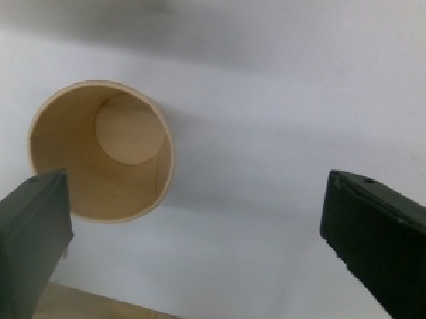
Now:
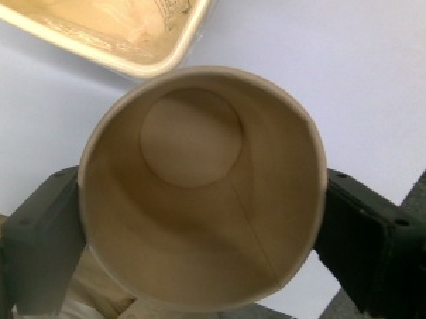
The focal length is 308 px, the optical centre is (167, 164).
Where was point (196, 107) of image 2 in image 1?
moved
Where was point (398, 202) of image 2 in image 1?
out of view
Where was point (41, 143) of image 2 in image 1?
[13, 150]
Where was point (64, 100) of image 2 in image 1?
[32, 79]
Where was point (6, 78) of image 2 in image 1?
out of view
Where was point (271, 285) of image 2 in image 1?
on the gripper
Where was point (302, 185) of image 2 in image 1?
on the gripper
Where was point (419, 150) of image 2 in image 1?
out of view
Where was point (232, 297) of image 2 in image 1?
on the gripper
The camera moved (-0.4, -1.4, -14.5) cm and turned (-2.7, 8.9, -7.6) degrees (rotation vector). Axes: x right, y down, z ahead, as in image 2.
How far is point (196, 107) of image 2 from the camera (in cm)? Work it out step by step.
Same point in image 1: it moved, so can't triangulate
Estimated depth ≈ 14.5 cm
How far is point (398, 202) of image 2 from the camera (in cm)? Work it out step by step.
Same point in image 1: out of view, so can't triangulate
Estimated depth ≈ 39.6 cm
